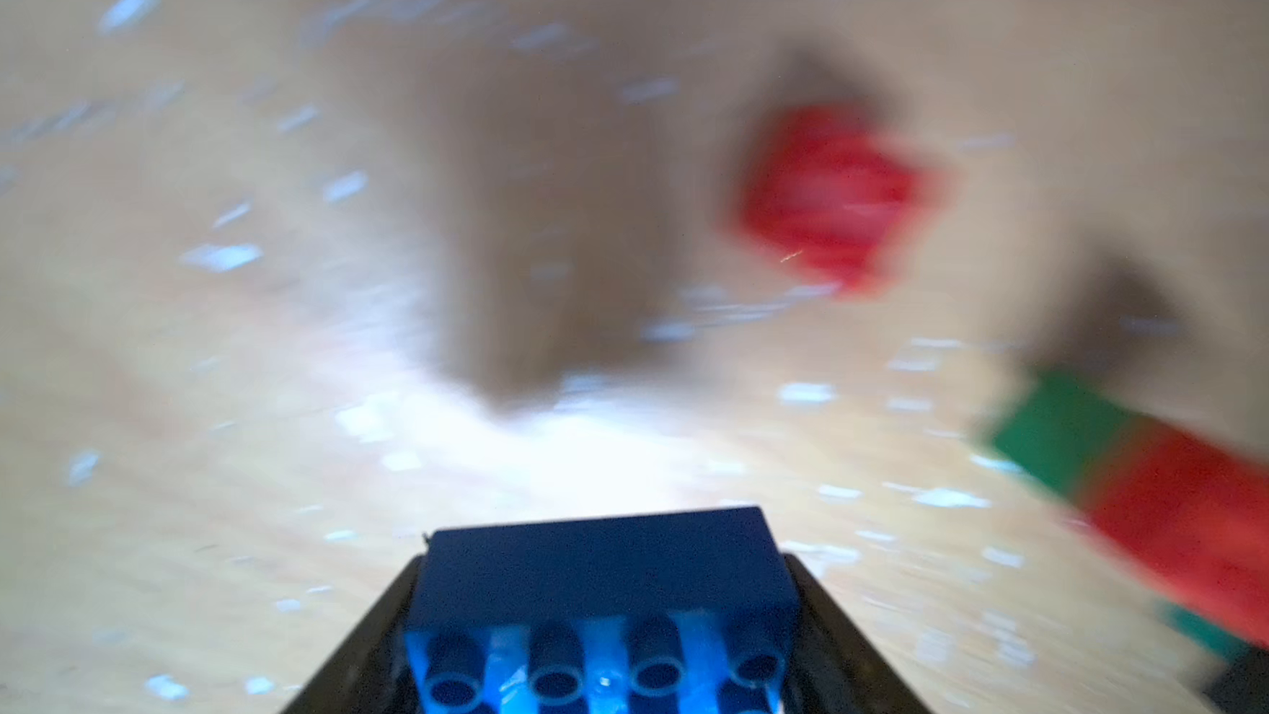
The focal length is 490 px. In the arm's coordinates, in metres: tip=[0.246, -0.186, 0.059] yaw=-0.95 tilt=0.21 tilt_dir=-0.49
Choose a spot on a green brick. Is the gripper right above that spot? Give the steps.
Green brick: pixel (1060, 433)
Where the gripper would land: (593, 576)
Offset right in the picture ≈ 0.147 m
Offset up in the picture ≈ -0.006 m, ignoring height (the point only appears above the landing spot because of the viewpoint)
Picture right, in the arm's axes = (cos(yaw), sin(yaw)) = (cos(-0.95), sin(-0.95)) = (0.582, -0.813)
Picture up, in the arm's axes = (-sin(yaw), cos(yaw)) = (0.813, 0.582)
Move = offset right × picture right + offset up × picture up = 0.147 × (0.582, -0.813) + (-0.006) × (0.813, 0.582) = (0.081, -0.123) m
Goal = tip + move = (0.246, -0.186) + (0.081, -0.123) = (0.327, -0.309) m
Distance to move = √(0.081² + (-0.123)²) = 0.147 m
Lined up (within 0.02 m)? 0.147 ≥ 0.02, so no
